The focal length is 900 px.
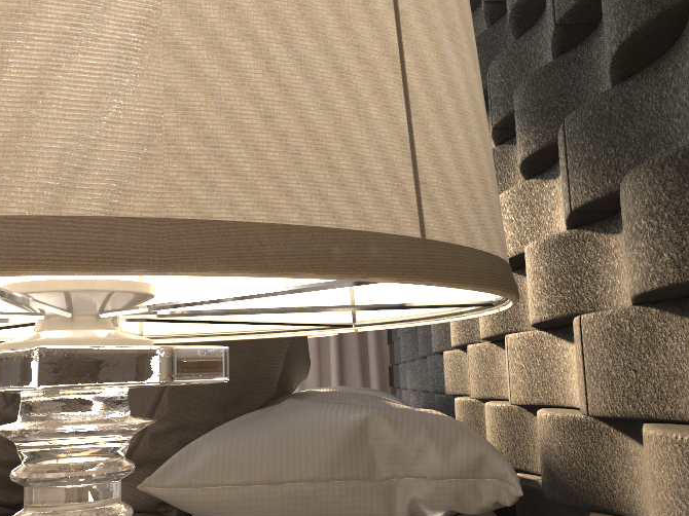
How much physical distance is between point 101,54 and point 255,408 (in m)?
1.32

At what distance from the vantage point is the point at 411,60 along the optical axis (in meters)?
0.36

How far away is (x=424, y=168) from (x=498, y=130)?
1.00 metres

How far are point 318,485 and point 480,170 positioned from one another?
824 mm

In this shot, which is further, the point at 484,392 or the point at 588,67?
the point at 484,392

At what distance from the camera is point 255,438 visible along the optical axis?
1200mm

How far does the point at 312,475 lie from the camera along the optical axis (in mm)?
1159

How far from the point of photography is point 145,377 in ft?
1.48

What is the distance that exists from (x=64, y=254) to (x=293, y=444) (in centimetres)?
95

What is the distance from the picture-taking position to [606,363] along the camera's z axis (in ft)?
2.70

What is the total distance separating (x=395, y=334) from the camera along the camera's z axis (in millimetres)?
4000

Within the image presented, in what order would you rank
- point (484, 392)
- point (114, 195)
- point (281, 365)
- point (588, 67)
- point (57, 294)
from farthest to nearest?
point (281, 365) > point (484, 392) > point (588, 67) > point (57, 294) > point (114, 195)

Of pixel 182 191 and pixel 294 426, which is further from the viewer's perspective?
pixel 294 426

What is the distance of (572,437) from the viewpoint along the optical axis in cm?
98

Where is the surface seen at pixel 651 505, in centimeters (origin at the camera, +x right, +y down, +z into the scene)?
(24, 19, 71)

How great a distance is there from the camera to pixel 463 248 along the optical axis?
1.20ft

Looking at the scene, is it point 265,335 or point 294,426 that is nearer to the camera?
point 265,335

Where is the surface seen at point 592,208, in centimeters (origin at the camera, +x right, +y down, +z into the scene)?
(24, -5, 87)

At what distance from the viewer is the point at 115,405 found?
47 centimetres

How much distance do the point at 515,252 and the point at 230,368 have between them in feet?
1.70

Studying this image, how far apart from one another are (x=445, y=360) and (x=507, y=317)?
2.24 feet

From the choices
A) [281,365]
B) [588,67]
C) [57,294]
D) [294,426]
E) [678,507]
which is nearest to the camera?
[57,294]

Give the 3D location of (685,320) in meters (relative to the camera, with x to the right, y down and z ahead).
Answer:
(0.27, 0.05, 0.70)
